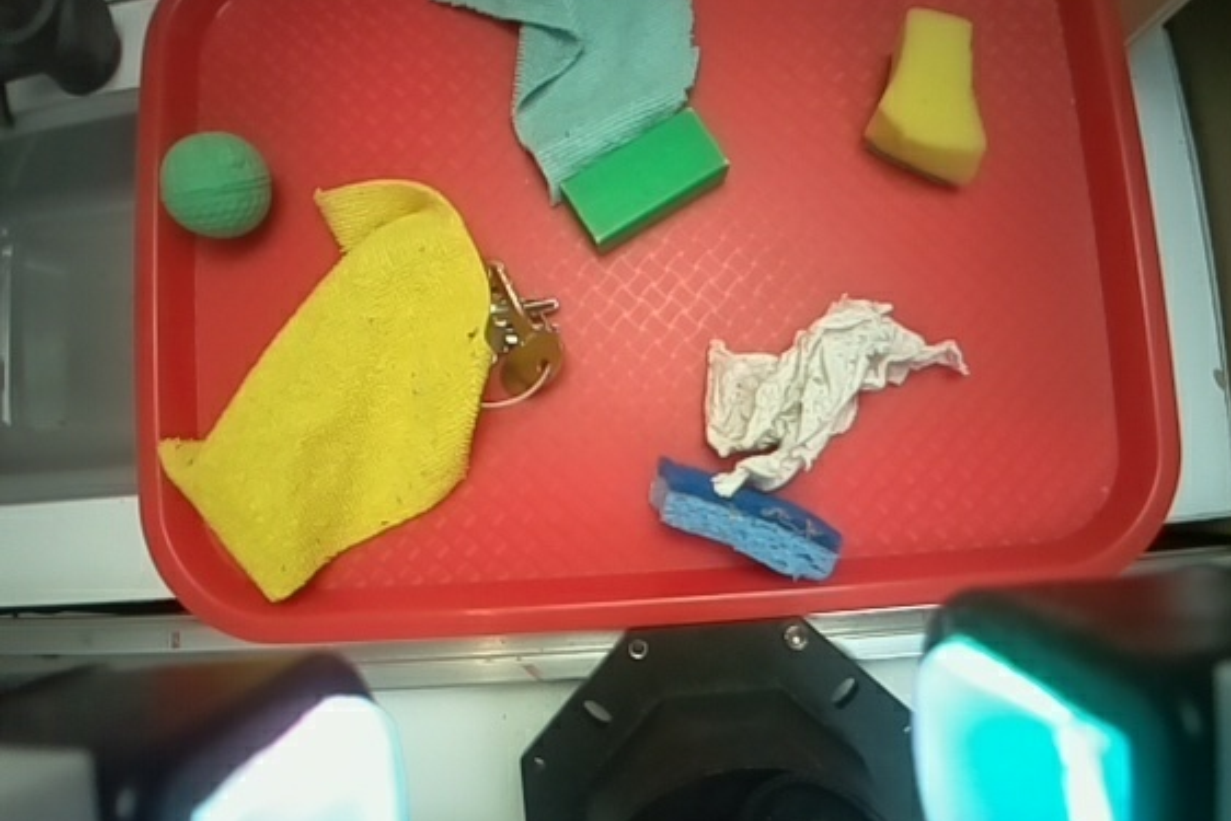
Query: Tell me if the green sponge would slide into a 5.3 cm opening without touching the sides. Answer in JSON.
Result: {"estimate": true}
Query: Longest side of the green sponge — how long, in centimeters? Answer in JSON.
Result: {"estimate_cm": 6.6}
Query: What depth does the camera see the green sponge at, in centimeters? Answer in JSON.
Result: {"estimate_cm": 29.9}
